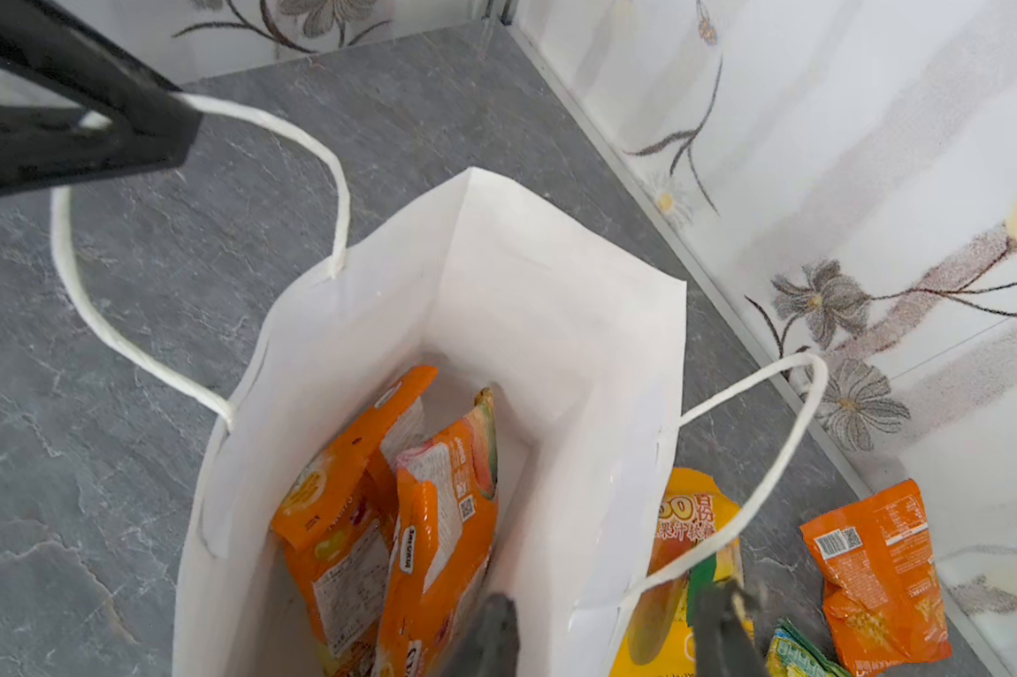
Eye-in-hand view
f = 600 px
**Question:** How wide is the orange packet located at (872, 546), so I know how far to open the claw in cm? Number only.
**Answer:** 10.5

**Question:** Depth estimate for the orange packet located at (872, 546), please. Answer in cm. Number only.
**Answer:** 53.6

**Question:** What's the depth of the bag located at (483, 289) in this frame in cm? Number only.
**Answer:** 30.6

